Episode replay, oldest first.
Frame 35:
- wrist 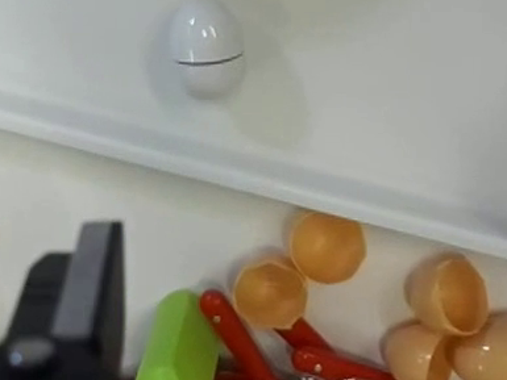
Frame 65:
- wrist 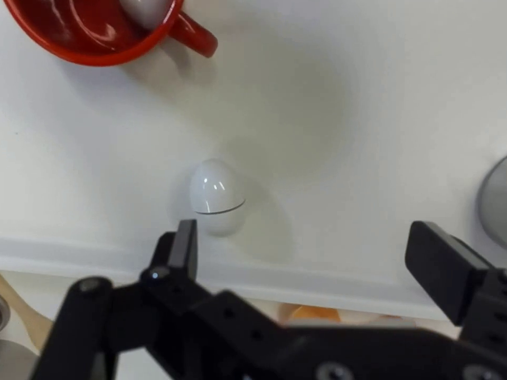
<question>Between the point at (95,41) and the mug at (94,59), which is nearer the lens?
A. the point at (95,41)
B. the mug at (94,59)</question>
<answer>B</answer>
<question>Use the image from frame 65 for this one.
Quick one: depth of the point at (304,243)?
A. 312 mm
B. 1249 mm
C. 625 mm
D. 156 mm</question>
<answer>A</answer>
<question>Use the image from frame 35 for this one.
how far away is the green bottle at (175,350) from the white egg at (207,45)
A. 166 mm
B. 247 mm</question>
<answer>A</answer>
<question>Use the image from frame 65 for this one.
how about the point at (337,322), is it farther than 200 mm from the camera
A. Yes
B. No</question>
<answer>A</answer>
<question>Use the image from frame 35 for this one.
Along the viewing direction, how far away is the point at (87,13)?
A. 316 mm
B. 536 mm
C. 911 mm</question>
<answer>B</answer>
